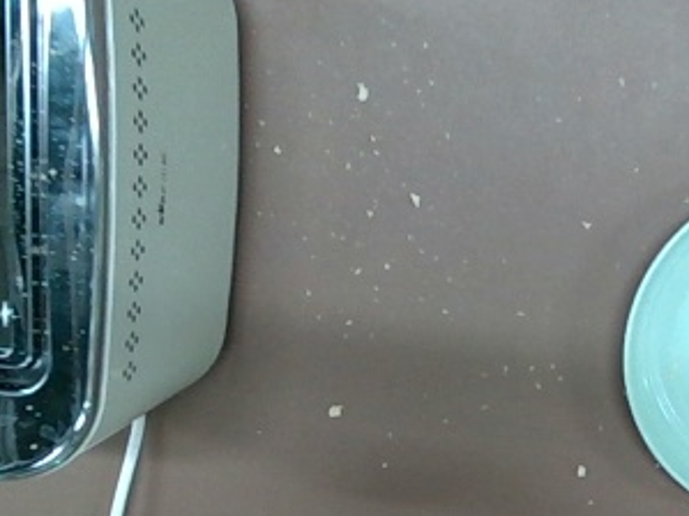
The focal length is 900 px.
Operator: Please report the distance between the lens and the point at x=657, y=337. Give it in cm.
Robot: Looks like 49 centimeters.
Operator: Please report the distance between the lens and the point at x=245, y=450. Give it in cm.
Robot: Looks like 55 centimeters.
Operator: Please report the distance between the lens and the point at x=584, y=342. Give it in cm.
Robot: Looks like 50 centimeters.
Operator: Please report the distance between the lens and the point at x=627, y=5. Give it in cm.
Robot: Looks like 48 centimeters.
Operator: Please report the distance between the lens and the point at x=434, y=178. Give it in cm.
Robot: Looks like 51 centimeters.
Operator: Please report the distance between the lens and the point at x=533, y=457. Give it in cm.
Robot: Looks like 52 centimeters.
